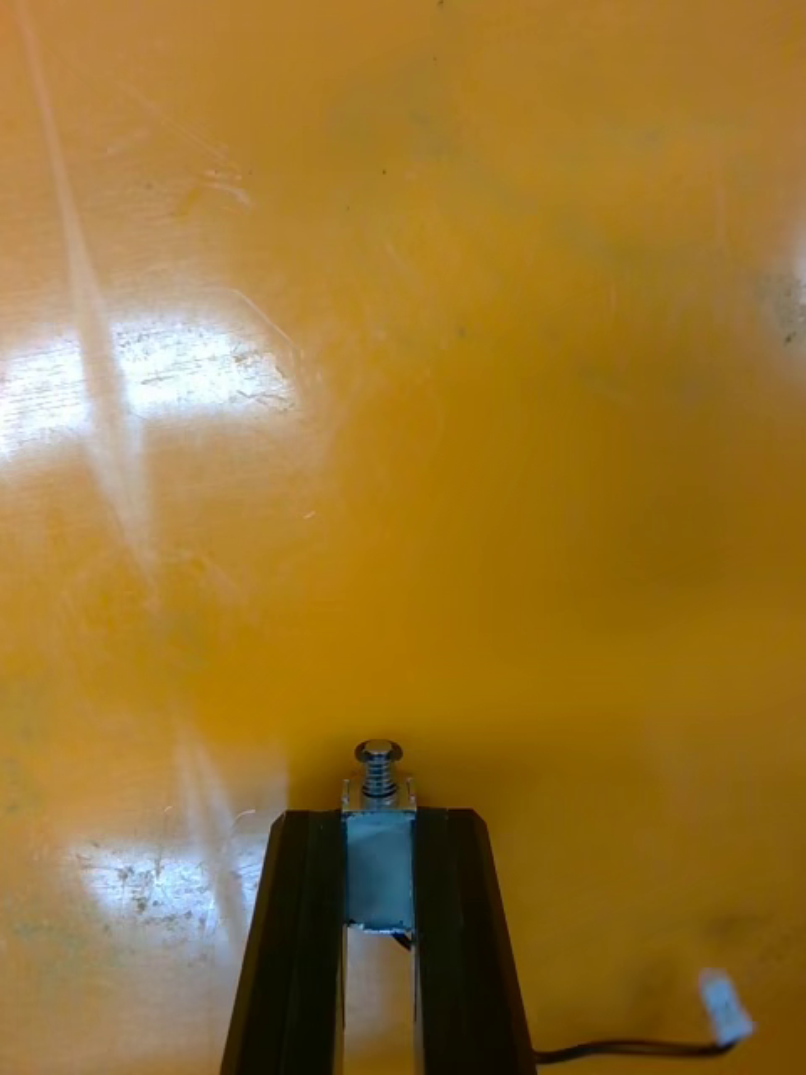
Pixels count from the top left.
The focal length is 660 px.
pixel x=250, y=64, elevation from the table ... 0.0 centimeters
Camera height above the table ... 9.3 centimeters
